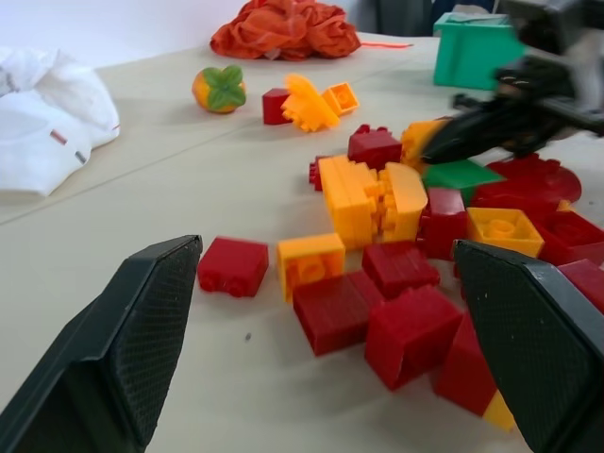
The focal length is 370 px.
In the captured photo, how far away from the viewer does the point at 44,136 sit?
277 millimetres

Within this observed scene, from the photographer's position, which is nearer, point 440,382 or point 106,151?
point 440,382

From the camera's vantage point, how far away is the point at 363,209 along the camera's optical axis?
0.690 ft

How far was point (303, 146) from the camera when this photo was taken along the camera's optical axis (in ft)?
1.150

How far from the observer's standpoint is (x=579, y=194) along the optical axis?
0.806 ft

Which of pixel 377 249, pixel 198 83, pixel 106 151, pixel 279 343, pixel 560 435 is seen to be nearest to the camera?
pixel 560 435

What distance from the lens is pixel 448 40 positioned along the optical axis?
0.500m

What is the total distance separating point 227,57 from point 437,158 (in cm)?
55.2

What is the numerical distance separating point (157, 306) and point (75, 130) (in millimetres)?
301

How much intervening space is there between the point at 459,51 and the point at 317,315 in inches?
19.01

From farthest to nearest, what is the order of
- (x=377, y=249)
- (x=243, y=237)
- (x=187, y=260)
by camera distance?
1. (x=243, y=237)
2. (x=377, y=249)
3. (x=187, y=260)

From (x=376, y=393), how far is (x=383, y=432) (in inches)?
0.62

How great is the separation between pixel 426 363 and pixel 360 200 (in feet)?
0.309

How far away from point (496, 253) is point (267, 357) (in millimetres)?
111

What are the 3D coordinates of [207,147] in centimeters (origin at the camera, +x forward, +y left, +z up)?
(34.9, 8.9, 7.5)

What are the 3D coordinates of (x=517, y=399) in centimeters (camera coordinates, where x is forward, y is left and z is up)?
(7.2, -4.2, -3.4)

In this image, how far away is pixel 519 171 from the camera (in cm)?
24.5

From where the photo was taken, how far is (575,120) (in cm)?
22.3

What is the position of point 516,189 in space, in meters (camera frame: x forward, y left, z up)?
(0.224, -0.130, 0.023)

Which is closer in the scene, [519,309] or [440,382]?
[519,309]

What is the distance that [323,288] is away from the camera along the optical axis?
177 millimetres

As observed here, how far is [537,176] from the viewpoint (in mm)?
238

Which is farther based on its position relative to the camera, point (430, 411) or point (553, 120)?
point (553, 120)
